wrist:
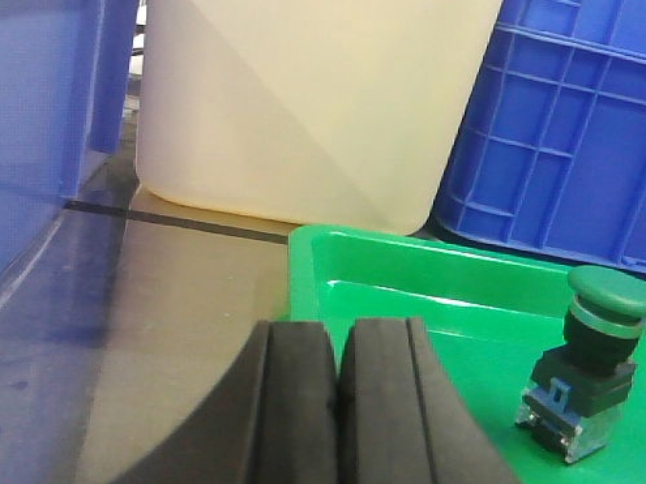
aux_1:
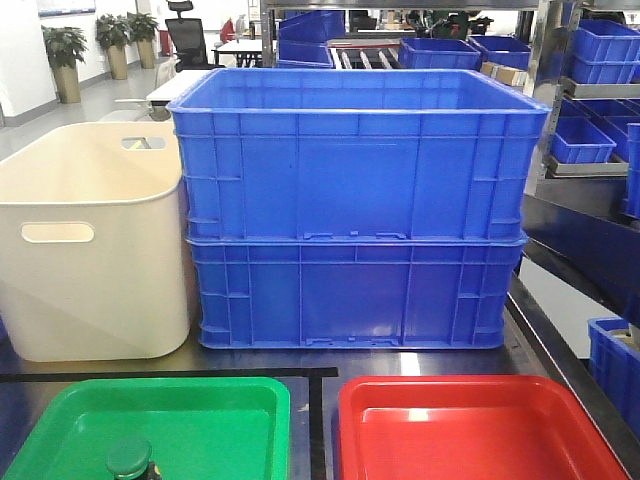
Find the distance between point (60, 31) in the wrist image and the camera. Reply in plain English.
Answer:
The distance between the lens and point (60, 31) in the wrist image is 0.313 m.
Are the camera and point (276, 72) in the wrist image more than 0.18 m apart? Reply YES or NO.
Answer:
YES
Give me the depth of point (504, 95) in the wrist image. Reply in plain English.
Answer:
Looking through the camera, point (504, 95) in the wrist image is about 0.461 m away.
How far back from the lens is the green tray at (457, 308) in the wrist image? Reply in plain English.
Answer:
The camera depth at the green tray at (457, 308) in the wrist image is 0.391 m.
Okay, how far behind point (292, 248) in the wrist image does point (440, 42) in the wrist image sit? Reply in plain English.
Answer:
The camera's distance to point (440, 42) in the wrist image is greater than its distance to point (292, 248) in the wrist image by 0.063 m.
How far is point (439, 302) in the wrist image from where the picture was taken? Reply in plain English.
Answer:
The range from the camera to point (439, 302) in the wrist image is 0.395 m.
